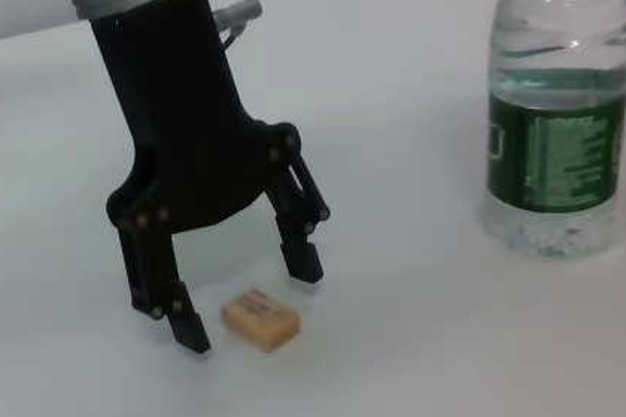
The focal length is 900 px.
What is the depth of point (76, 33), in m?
0.83
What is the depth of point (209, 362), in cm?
41.9
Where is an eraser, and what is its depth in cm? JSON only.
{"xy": [261, 317], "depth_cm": 42.1}
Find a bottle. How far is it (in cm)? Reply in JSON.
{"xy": [561, 136], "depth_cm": 41.3}
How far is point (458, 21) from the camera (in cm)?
71.9
